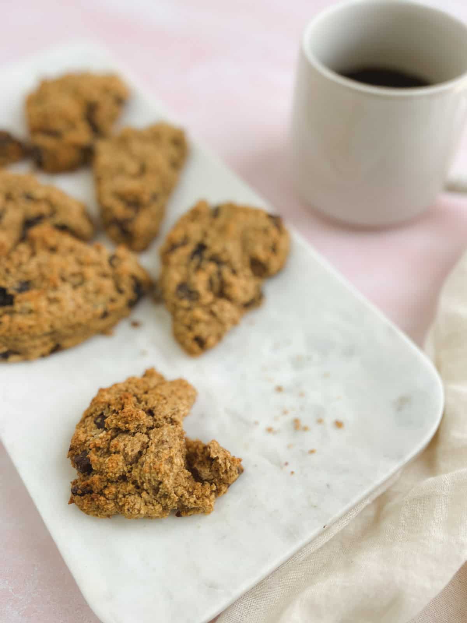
Quick one: depth of the chocolate chip scone at (146, 453)?
=> 36.9 cm
Measure the black coffee in mug at (385, 77) to the chocolate chip scone at (146, 453), straight line.
=> 23.5 cm
In the real world, how wide is the chocolate chip scone at (146, 453)?
=> 6.6 cm
